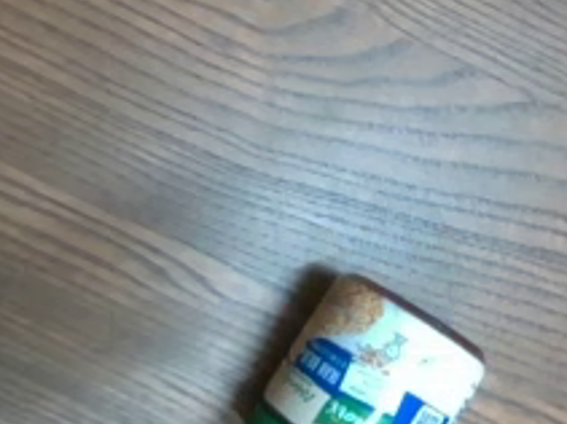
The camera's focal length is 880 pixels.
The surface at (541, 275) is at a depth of 40 cm.
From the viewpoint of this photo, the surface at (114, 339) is 36 cm away.
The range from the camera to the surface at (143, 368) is 37 cm.
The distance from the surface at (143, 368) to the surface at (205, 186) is 8 cm.
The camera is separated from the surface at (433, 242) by 39 cm.
